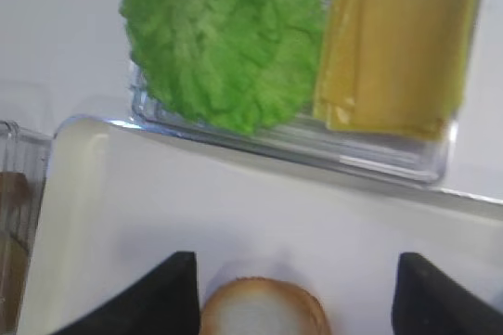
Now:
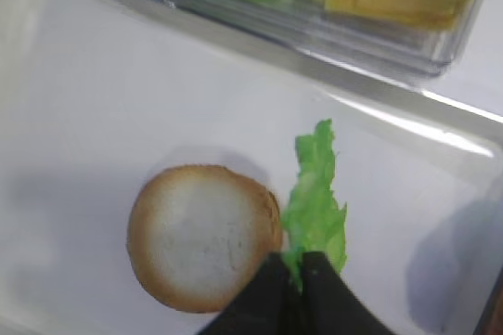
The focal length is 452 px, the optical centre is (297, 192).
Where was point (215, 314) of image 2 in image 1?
out of view
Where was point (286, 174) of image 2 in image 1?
[326, 277]
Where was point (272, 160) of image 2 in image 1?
[312, 266]
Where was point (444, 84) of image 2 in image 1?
[459, 178]
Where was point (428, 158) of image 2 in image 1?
[456, 248]
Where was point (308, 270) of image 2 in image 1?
on the gripper
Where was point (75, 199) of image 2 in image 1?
hidden
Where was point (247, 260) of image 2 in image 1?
out of view
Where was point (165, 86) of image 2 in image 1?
[214, 214]
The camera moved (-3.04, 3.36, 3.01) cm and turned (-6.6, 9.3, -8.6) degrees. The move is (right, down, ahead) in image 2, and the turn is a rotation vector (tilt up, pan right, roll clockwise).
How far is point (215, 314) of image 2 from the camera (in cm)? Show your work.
Same point in image 1: out of view, so can't triangulate
Estimated depth: about 29.5 cm
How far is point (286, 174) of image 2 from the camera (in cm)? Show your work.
Same point in image 1: (326, 277)
Lens distortion: small
Without the rotation = (326, 277) rotated by (6.6, -9.3, 8.6) degrees = (244, 222)
Disparity in y = 222 - 174 = 48 px
Pixels from centre = 222 - 192 = 30 px
Depth = (focal length * move down - pixels from centre * move ahead) / disparity = (452 * 3.36 - 30 * 3.01) / 48 = (1518.72 - 90.3) / 48 = 1428.42 / 48 = 29.8 cm
